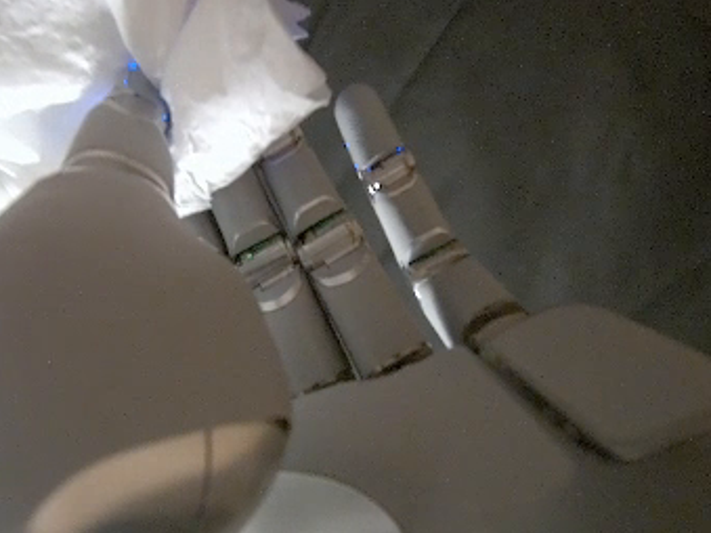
Along the viewing direction, how far away is point 655,43? Answer in centimetres. Roughly is fine. Tell me briefly. -> Around 42 cm.
Between point 584,282 and point 582,112, how far is it? Answer in centimetres. Roughly is fine. Tell me briefly. -> Around 15 cm, point to point.
depth from camera for point 493,47
Answer in centimetres. Roughly is fine. Tell me briefly. -> About 44 cm.
